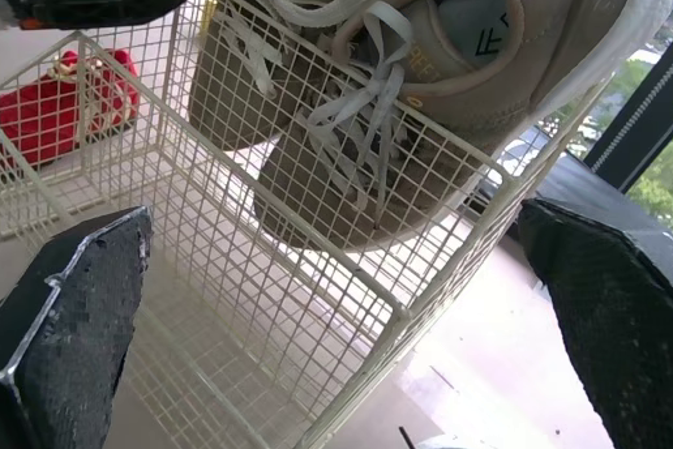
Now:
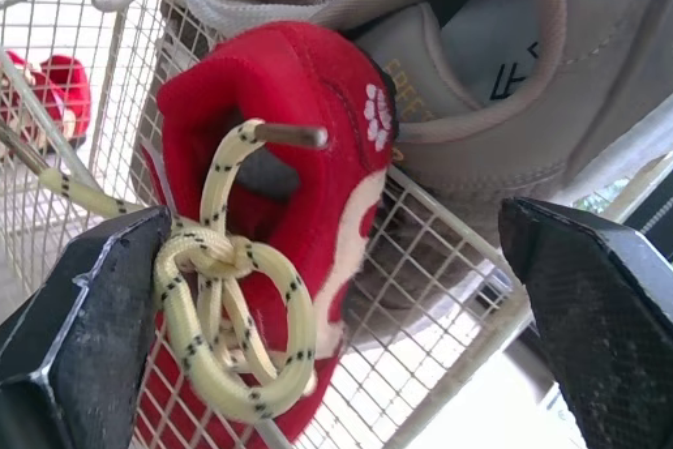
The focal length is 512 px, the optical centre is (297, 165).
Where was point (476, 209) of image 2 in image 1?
[474, 135]
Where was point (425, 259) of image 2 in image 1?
[442, 169]
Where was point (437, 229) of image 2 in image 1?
[449, 148]
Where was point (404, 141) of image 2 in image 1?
[423, 95]
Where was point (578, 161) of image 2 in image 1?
[537, 98]
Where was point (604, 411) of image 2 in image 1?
on the gripper
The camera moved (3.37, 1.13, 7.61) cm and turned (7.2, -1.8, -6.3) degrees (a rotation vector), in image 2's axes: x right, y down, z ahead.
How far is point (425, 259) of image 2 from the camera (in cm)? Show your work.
Match in image 1: (442, 169)
Lens distortion: small
Without the rotation = (442, 169) rotated by (-7.2, 1.8, 6.3) degrees = (456, 251)
Parallax in x = 456 − 425 = 31 px
Pixels from centre = 456 − 297 = 159 px
Depth = (focal length × move right − pixels from centre × move ahead) ÷ parallax = (512 × 3.37 − 159 × 7.61) ÷ 31 = (1725.44 − 1209.99) ÷ 31 = 515.45 ÷ 31 = 16.6 cm
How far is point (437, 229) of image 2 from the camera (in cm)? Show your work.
Match in image 1: (449, 148)
Lens distortion: small
Without the rotation = (449, 148) rotated by (-7.2, 1.8, 6.3) degrees = (465, 231)
Parallax in x = 465 − 437 = 28 px
Pixels from centre = 465 − 297 = 168 px
Depth = (focal length × move right − pixels from centre × move ahead) ÷ parallax = (512 × 3.37 − 168 × 7.61) ÷ 28 = (1725.44 − 1278.48) ÷ 28 = 446.96 ÷ 28 = 16.0 cm
